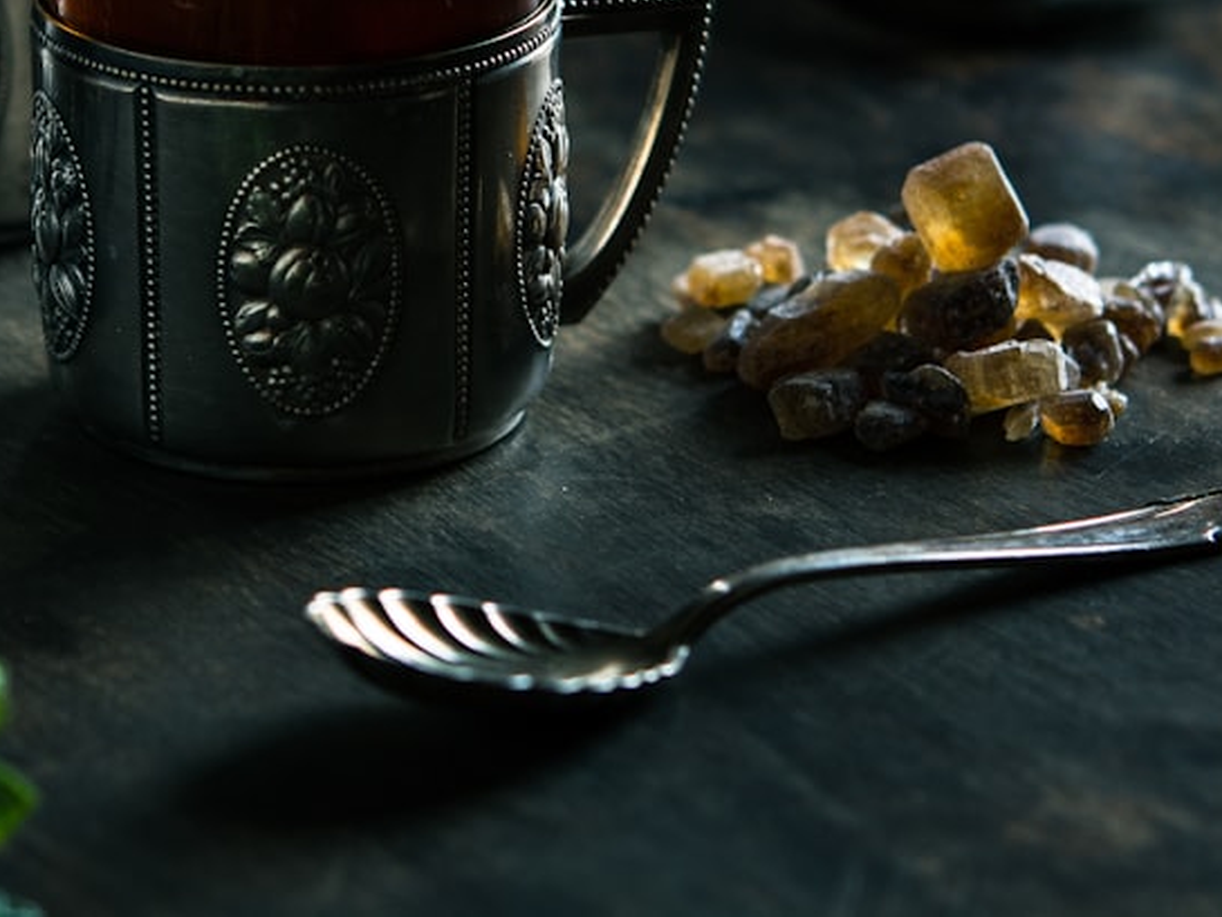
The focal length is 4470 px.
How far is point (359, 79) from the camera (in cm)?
59.4
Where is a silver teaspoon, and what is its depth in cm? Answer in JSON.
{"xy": [662, 649], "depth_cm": 56.8}
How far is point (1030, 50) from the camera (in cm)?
79.4
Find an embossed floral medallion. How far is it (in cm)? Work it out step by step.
Pixel: (310, 279)
Edges: (310, 149), (310, 415)
Span in pixels = 415 - 149 = 266 px
True span ≈ 3.6 cm
Distance = focal length · true span / span in pixels = 4470 · 3.6 / 266 = 60.5 cm
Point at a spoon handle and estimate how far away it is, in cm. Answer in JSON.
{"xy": [996, 550], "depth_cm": 58.6}
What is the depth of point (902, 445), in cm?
63.0
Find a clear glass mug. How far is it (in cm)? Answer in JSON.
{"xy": [315, 68], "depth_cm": 59.3}
